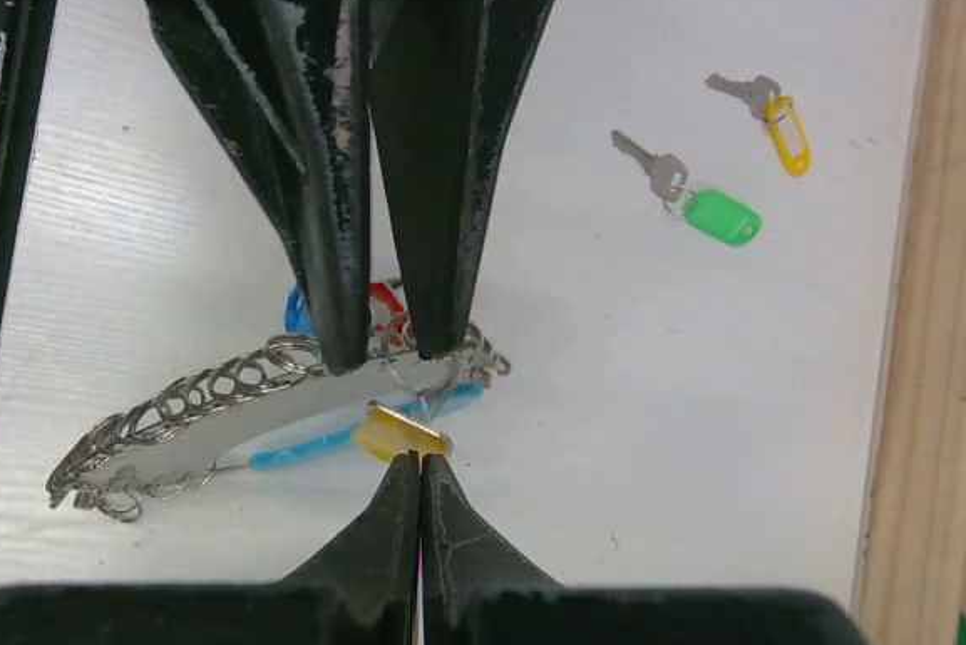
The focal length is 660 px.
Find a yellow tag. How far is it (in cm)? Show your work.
Pixel: (789, 138)
Edge pixels: (775, 99), (803, 175)
Span in the image = √((803 - 775)² + (175 - 99)²) = 81 px
True span ≈ 4.8 cm
Depth = focal length × true span / span in the image = 660 × 4.8 / 81 = 39.1 cm
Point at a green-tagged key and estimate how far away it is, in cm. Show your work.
Pixel: (715, 213)
Edge pixels: (613, 142), (752, 239)
Span in the image = √((752 - 613)² + (239 - 142)²) = 169 px
True span ≈ 9.9 cm
Depth = focal length × true span / span in the image = 660 × 9.9 / 169 = 38.7 cm
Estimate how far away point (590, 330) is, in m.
0.349
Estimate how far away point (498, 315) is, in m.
0.332
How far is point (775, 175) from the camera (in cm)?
38.8
